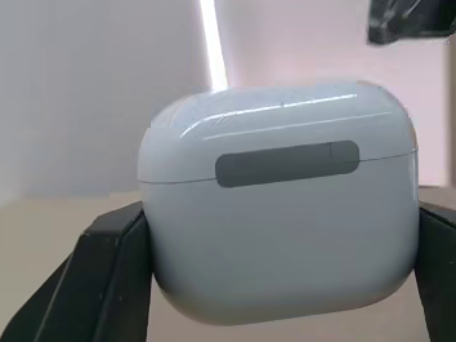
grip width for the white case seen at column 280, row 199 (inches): 1.9
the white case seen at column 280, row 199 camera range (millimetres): 89
